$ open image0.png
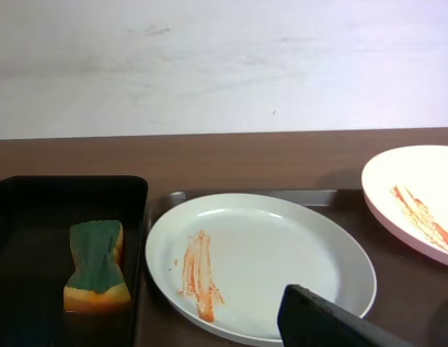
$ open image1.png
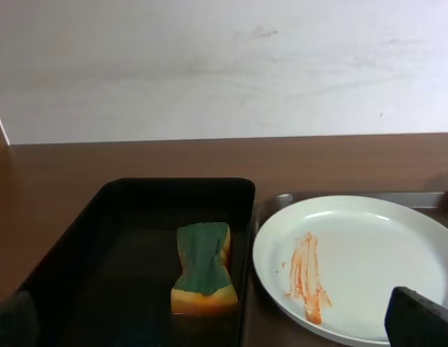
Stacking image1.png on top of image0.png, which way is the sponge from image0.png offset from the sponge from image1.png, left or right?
left
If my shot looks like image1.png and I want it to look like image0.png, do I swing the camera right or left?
right
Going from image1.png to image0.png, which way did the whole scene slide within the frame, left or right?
left
